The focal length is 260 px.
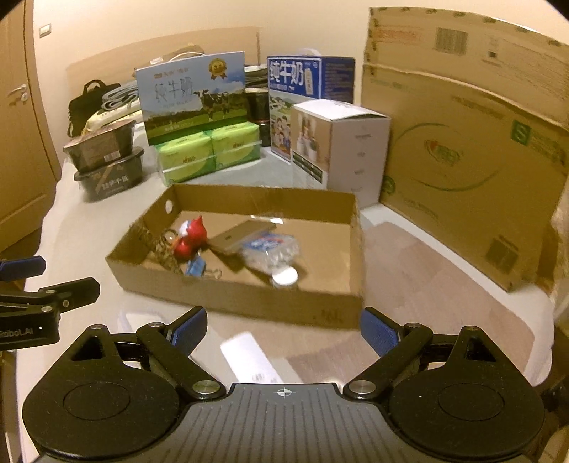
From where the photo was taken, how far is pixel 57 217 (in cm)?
51.8

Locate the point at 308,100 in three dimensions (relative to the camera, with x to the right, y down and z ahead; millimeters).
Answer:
(51, -305, 497)

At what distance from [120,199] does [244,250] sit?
1.369 feet

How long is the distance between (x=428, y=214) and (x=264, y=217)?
11.56 inches

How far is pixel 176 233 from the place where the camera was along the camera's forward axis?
432 mm

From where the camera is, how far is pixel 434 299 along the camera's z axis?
1.066 ft

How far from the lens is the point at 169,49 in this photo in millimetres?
1194

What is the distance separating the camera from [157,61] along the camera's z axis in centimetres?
110.9

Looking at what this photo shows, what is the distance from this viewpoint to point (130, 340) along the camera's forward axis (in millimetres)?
78

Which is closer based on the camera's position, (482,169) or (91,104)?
(482,169)

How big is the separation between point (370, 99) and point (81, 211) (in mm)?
703

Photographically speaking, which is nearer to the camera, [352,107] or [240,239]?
[240,239]

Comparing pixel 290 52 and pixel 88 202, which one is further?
pixel 290 52

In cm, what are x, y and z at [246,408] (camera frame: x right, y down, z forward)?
(-0.8, 3.5, 5.0)

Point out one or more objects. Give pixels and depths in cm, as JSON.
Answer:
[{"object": "blue-and-white tissue pack", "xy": [271, 251], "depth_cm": 32.0}, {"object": "white round cap", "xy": [284, 276], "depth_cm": 32.3}, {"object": "blue binder clip", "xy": [197, 267], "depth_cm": 36.8}, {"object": "red bird toy", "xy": [190, 238], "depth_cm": 37.9}, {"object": "shallow cardboard box", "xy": [248, 303], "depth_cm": 29.4}]

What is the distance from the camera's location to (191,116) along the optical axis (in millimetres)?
570

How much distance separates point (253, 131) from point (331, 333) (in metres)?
0.525

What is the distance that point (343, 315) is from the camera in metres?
0.282
